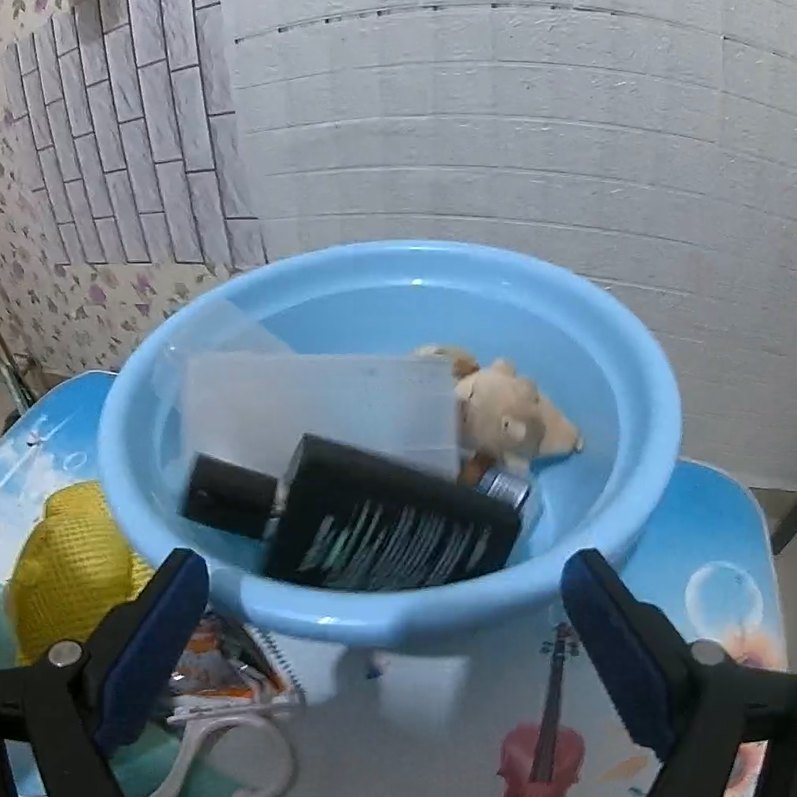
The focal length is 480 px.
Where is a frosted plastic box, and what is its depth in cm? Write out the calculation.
Pixel: (321, 399)
Edges: (181, 415), (457, 415)
Size in pixels = 457 - 181 = 276 px
Physical size ~ 11.5 cm
Distance from the camera = focal length * physical size / size in pixels = 480 * 11.5 / 276 = 20.0 cm
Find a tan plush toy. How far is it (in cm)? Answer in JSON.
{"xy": [517, 411], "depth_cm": 22.9}
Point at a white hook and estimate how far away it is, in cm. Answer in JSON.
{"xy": [282, 765], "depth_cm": 15.5}
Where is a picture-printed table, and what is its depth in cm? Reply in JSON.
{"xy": [729, 541], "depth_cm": 21.3}
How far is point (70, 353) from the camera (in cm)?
118.9
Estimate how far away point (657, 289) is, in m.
0.60
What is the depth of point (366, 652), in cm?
19.5
